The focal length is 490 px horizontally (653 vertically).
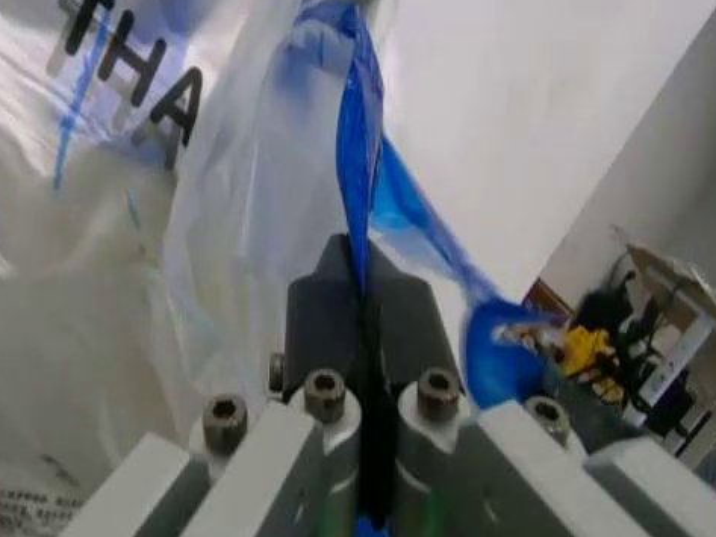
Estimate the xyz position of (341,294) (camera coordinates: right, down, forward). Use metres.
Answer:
(-0.004, 0.004, 0.113)

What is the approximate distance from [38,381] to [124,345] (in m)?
0.044

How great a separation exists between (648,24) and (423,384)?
0.587m

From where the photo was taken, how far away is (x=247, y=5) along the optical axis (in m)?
0.245

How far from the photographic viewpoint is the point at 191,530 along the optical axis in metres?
0.062

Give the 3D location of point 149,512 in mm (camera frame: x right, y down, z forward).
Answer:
(-29, 25, 65)

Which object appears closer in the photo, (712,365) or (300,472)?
(300,472)

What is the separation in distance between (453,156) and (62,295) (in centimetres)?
33.9

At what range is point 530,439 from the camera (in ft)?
0.250

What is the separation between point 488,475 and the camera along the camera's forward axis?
77 mm

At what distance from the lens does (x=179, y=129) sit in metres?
0.239

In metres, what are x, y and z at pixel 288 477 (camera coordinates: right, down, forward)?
(-0.010, 0.023, 0.070)

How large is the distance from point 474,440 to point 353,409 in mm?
22

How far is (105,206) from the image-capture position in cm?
22.7

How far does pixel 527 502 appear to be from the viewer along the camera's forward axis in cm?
7.1

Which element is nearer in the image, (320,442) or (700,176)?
(320,442)

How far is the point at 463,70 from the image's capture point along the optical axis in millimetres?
417

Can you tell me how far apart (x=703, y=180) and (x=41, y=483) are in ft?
17.162

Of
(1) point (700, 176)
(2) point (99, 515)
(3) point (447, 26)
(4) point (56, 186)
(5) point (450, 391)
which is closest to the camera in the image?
(2) point (99, 515)

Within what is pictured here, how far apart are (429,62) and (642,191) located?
4.014 m

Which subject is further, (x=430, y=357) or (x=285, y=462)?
(x=430, y=357)

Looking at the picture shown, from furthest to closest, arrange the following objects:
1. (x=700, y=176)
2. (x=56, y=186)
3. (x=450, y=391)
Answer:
(x=700, y=176), (x=56, y=186), (x=450, y=391)

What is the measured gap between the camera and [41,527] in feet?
0.868
